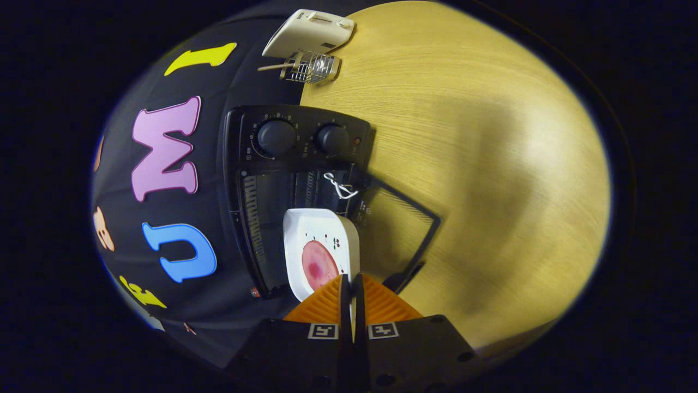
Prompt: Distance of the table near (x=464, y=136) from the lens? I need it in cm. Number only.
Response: 15.6

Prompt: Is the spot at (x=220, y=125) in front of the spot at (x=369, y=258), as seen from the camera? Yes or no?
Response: No.

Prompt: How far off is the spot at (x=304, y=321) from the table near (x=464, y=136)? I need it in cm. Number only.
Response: 23.1

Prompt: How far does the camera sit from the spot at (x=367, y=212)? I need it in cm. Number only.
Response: 28.6

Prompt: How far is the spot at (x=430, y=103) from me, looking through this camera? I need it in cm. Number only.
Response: 17.0

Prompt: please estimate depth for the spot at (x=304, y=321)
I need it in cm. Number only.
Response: 7.4

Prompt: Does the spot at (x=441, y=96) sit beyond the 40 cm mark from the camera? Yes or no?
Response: No.

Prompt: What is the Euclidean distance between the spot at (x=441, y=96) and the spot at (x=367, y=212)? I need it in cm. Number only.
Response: 22.4

